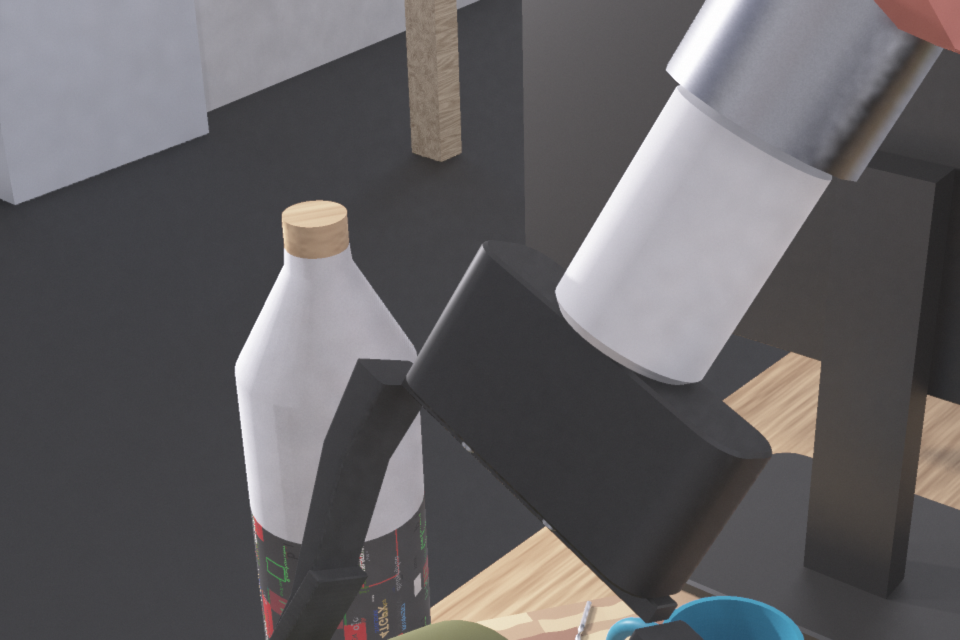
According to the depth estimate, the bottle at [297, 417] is 0.72 m from the camera.
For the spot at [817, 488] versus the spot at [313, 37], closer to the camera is the spot at [817, 488].
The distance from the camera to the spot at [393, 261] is 3.41 m.
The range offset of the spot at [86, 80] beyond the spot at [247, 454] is 3.02 m.
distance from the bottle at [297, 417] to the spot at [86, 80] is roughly 3.23 m
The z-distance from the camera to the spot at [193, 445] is 2.77 m.
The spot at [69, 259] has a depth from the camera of 3.46 m.
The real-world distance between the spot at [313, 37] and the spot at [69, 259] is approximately 1.34 m.
